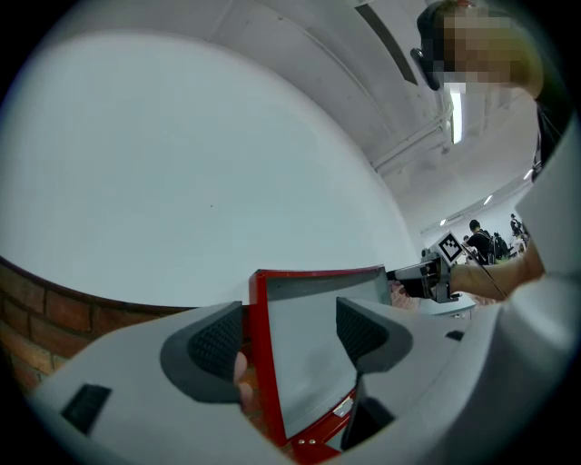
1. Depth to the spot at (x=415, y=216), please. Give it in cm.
247.2 cm
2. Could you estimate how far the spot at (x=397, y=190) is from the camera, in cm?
273.3 cm
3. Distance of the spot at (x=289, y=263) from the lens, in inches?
7.2 in
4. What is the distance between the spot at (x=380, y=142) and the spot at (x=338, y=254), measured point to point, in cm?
236.7 cm
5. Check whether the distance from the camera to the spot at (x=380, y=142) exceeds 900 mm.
yes
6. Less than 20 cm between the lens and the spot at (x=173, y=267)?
yes
